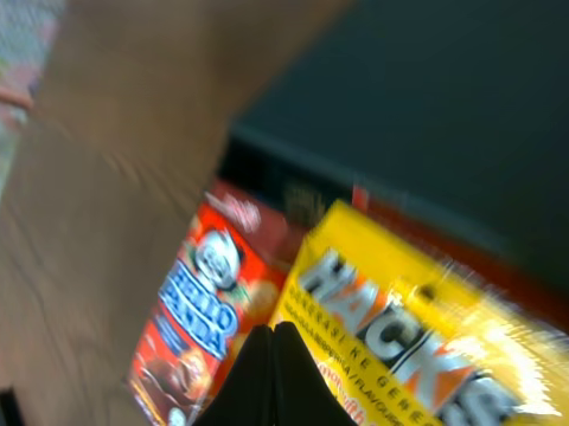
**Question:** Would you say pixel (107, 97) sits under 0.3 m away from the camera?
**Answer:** no

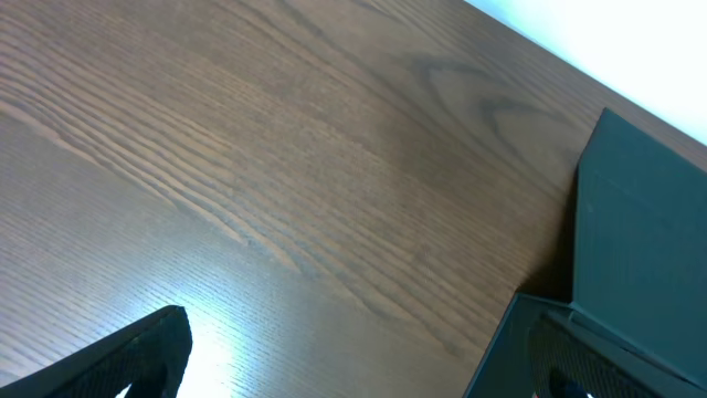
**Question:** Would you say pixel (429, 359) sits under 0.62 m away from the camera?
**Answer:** yes

